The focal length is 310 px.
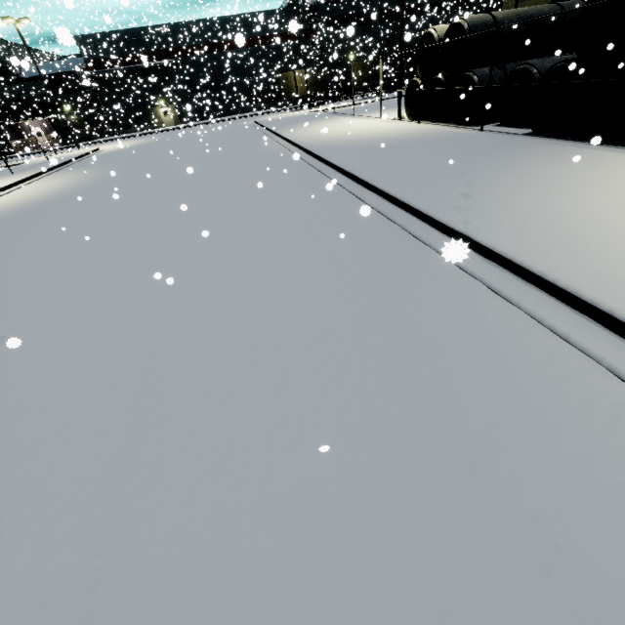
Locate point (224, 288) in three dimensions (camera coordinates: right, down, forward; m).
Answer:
(-1.43, -0.39, 5.06)

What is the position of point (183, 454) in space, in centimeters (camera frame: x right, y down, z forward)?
(-113, 125, 274)

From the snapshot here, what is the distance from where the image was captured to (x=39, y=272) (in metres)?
6.72

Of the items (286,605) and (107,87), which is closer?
(286,605)

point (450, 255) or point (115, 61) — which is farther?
point (115, 61)

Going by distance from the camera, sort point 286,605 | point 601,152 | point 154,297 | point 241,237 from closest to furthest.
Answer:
point 286,605, point 154,297, point 241,237, point 601,152

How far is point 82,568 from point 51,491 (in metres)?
0.83

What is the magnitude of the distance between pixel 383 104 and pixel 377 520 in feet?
109

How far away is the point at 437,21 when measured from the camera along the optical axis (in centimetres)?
4719

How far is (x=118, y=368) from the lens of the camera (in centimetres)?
380

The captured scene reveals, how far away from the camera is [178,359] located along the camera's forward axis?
3.79 metres

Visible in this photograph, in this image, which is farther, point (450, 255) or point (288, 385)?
point (288, 385)

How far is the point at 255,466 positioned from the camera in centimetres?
258

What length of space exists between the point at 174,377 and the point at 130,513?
1.42 metres

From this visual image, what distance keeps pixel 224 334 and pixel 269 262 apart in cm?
199

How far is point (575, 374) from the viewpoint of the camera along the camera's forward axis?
287 centimetres

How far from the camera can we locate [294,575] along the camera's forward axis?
196 centimetres

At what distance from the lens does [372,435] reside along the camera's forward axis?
2666 millimetres

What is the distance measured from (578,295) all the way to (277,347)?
3346 mm

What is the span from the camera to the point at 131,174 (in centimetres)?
1603

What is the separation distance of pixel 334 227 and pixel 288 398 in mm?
4419

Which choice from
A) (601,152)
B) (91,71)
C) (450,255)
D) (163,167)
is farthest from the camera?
(91,71)

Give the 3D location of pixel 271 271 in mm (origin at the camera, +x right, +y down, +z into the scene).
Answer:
(-686, -686, 5293)
